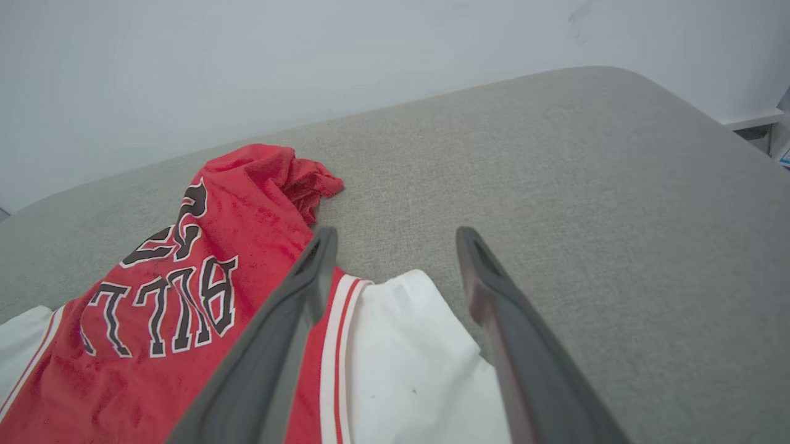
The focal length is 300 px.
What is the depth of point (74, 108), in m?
0.577
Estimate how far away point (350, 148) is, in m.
0.357
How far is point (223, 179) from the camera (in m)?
0.242
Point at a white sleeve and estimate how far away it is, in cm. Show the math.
Location: (423, 395)
Edge pixels: (345, 357), (479, 357)
Span in the image = 479 - 345 = 134 px
Physical span ≈ 7.9 cm
Distance = focal length × physical span / span in the image = 300 × 7.9 / 134 = 17.7 cm
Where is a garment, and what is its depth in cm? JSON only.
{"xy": [124, 352], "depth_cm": 20.7}
